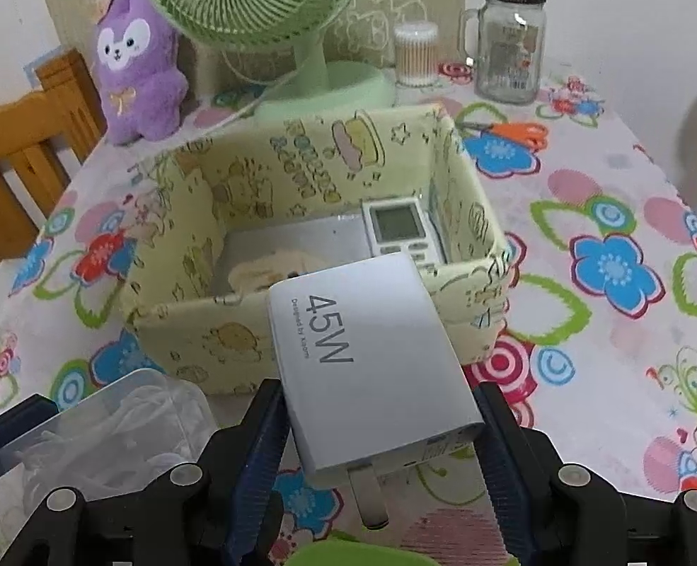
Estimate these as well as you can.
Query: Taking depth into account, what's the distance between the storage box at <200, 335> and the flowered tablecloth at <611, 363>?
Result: about 247 mm
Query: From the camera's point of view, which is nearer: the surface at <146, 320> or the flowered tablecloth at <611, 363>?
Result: the surface at <146, 320>
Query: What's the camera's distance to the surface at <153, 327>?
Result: about 195 mm
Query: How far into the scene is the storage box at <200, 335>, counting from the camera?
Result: about 204 mm
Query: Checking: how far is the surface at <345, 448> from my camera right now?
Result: about 95 mm
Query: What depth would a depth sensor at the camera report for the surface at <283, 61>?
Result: about 552 mm
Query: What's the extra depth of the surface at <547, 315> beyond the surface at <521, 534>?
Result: about 206 mm
